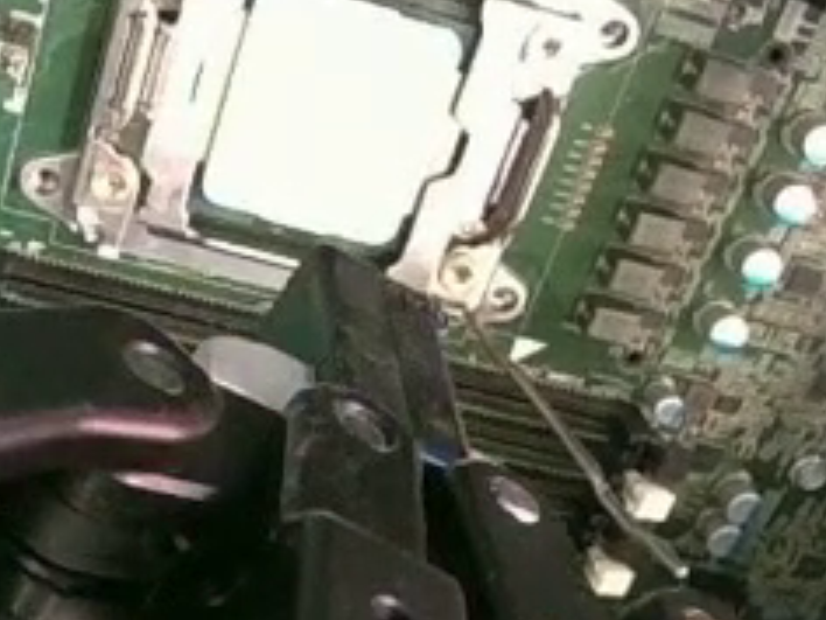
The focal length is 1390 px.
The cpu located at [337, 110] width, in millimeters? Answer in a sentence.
In reality, the cpu located at [337, 110] is 44 mm wide.
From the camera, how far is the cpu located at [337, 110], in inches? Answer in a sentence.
The cpu located at [337, 110] sits 9.9 in from the camera.
